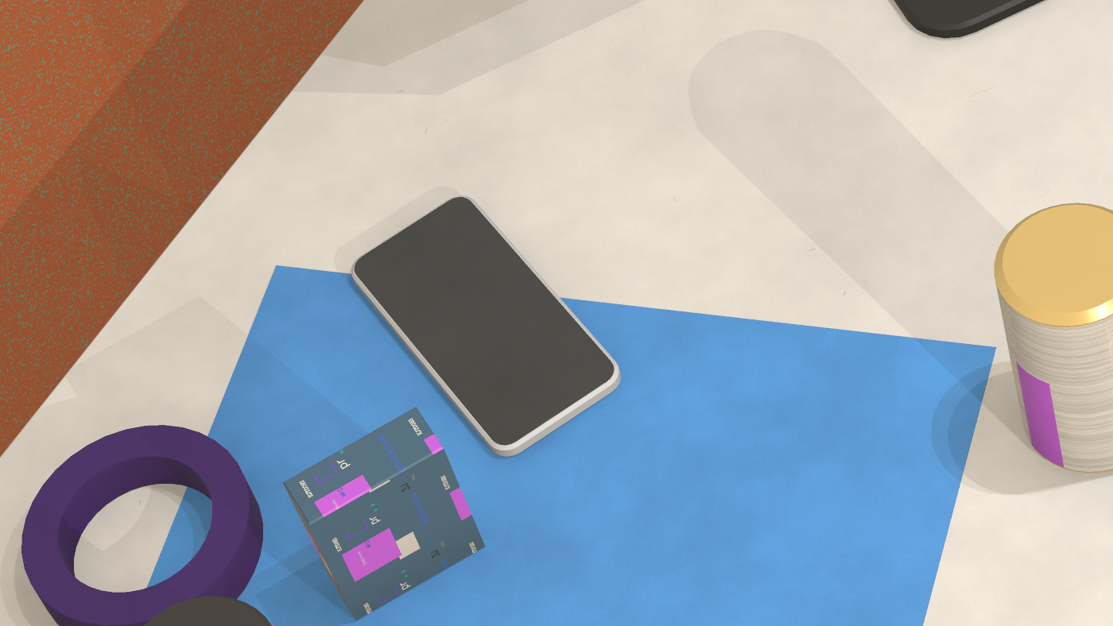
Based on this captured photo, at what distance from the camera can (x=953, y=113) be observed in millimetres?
1743

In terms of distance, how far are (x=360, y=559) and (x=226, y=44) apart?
506mm

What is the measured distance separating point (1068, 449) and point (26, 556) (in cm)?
48.9

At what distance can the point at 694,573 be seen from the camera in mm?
1617

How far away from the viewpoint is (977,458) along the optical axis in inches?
63.83

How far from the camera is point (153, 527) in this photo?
1.697 metres

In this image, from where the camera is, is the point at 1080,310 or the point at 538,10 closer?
the point at 1080,310

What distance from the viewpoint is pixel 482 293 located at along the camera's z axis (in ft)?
5.669

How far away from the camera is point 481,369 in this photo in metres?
1.701

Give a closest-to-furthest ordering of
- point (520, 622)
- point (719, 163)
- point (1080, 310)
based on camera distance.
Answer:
1. point (1080, 310)
2. point (520, 622)
3. point (719, 163)

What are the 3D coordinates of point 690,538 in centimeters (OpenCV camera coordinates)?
(6.1, 10.3, 162.8)

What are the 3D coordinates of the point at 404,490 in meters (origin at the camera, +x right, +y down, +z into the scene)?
(-0.068, 0.080, 1.591)

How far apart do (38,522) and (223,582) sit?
0.101 metres

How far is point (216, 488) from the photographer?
167.2 cm

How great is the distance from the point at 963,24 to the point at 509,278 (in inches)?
10.26

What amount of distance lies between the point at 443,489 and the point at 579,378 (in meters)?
0.113

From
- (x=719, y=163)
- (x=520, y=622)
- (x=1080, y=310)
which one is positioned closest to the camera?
(x=1080, y=310)

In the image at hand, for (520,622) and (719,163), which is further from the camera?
(719,163)

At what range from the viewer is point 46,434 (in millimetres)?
1745

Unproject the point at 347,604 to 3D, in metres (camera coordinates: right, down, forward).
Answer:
(-0.096, 0.134, 1.628)

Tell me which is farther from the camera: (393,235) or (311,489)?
(393,235)

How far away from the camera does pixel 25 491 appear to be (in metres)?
1.727

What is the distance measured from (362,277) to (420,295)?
3.4 cm
